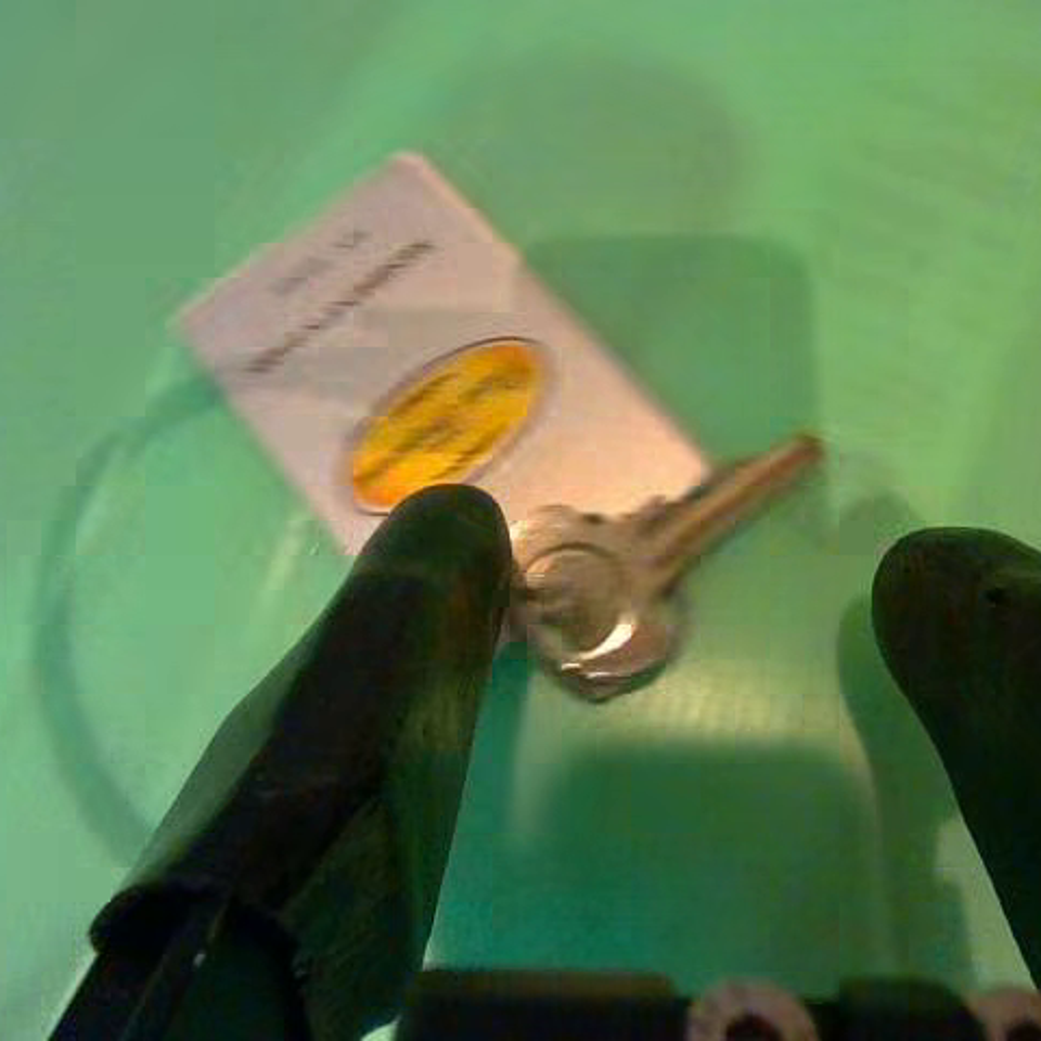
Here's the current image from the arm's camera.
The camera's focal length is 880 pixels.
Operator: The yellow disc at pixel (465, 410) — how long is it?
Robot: I make the yellow disc at pixel (465, 410) about 0.032 m.
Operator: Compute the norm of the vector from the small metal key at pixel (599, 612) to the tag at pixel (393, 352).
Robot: Around 0.054 m, point to point.
